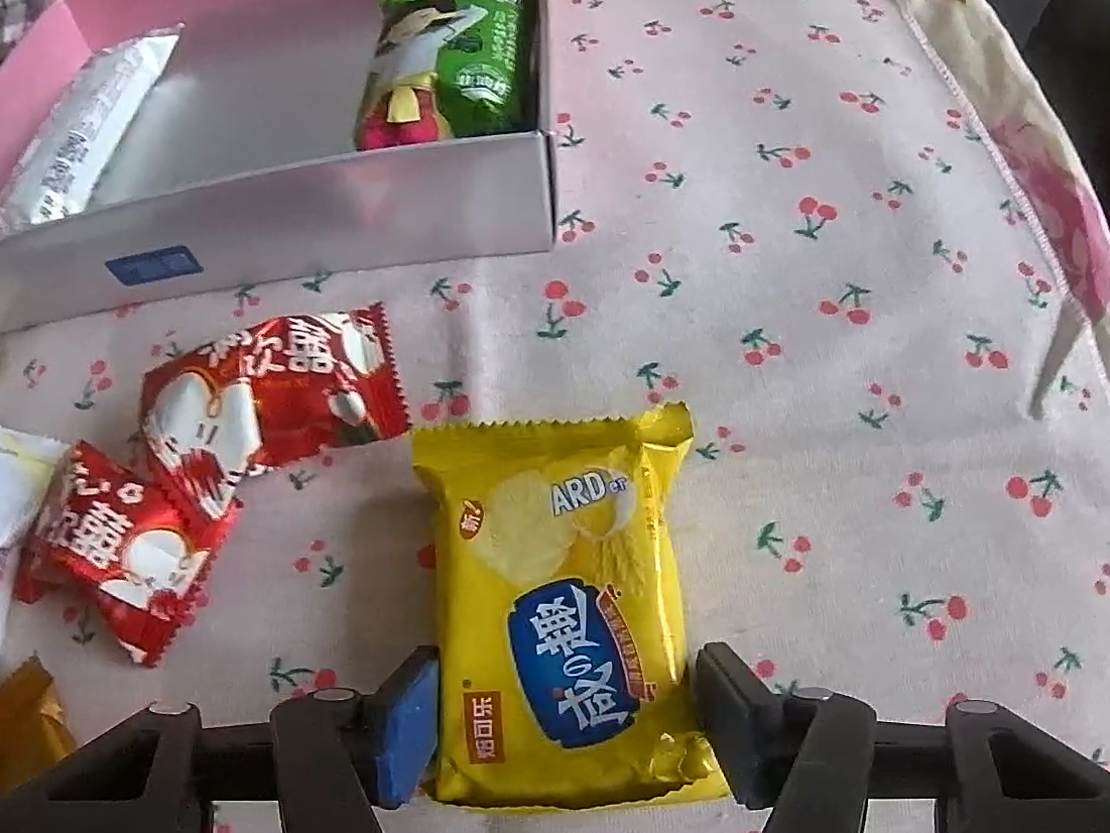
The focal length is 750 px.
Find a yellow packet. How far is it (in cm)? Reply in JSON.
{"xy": [564, 699], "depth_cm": 12.6}
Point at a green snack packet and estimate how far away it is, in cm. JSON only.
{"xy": [447, 71], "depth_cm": 18.5}
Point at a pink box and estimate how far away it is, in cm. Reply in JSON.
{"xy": [239, 80], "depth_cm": 26.3}
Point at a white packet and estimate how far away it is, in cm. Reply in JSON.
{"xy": [66, 157], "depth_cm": 21.6}
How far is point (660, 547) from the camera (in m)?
0.14
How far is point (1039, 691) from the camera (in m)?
0.15
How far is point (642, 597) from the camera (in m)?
0.13
